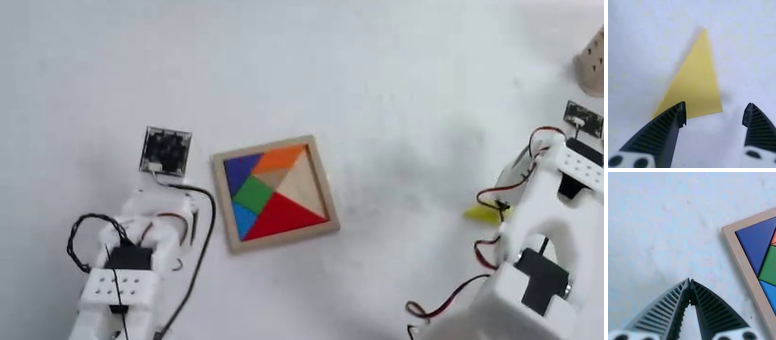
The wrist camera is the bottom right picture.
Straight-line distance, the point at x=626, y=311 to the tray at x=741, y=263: 12.0 cm.
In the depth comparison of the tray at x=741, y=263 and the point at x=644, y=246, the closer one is the tray at x=741, y=263.
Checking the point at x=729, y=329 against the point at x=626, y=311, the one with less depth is the point at x=729, y=329.
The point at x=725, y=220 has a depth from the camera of 16.3 cm.
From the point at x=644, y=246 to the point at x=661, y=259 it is 2.4 cm.
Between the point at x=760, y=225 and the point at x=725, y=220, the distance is 3.4 cm.
